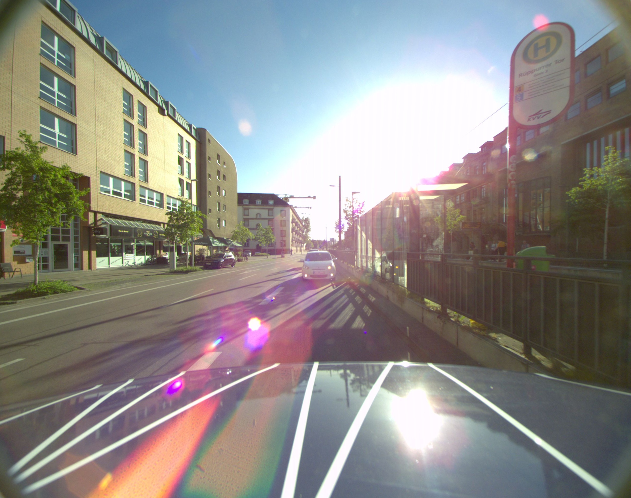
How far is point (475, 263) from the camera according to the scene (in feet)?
54.2

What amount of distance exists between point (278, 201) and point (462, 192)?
68.0m

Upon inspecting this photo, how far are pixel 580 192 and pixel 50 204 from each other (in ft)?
77.6

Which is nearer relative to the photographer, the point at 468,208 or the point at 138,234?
the point at 138,234

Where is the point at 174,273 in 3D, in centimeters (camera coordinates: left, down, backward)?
(1118, 176, -1740)

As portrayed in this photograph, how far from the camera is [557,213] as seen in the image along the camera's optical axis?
25.0 metres

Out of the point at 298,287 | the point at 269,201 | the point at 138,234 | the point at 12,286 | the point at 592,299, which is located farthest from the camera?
the point at 269,201

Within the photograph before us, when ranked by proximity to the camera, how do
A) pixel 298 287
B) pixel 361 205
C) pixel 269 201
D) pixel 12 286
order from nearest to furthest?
pixel 298 287, pixel 12 286, pixel 361 205, pixel 269 201

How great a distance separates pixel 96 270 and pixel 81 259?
1390 mm

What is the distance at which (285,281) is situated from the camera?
11862 millimetres

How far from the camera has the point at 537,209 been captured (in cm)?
2658

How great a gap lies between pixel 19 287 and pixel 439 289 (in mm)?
18302

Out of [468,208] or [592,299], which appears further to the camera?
[468,208]

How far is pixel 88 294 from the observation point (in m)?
10.1

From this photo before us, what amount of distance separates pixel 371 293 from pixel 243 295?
4.86m

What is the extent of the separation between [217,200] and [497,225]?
41351 millimetres

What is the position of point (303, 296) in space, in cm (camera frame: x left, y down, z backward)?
(47, 162, -793)

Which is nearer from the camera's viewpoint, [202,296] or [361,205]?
[202,296]

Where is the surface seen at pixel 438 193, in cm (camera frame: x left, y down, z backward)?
(-340, -164, -621)

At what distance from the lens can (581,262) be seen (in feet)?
39.5

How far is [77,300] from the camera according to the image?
879 cm

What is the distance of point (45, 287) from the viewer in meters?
9.28

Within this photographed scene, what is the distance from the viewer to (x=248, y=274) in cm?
1676
